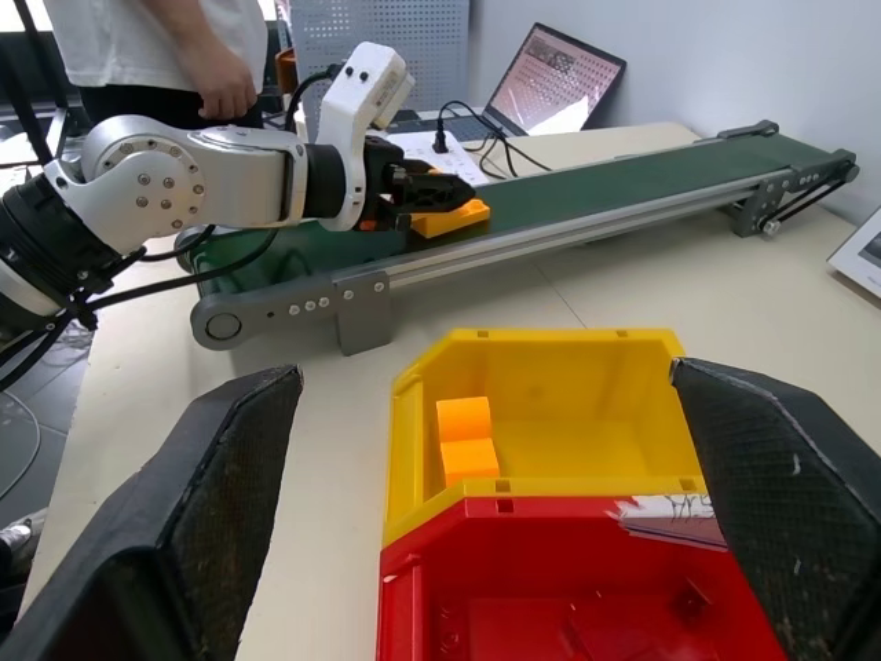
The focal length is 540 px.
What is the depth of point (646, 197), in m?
0.508
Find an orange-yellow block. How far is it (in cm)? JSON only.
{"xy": [465, 457], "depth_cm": 29.7}
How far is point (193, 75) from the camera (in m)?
0.829
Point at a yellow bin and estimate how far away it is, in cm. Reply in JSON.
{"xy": [588, 420], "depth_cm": 37.3}
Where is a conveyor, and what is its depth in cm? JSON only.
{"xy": [757, 172], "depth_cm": 57.0}
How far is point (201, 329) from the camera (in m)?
0.346
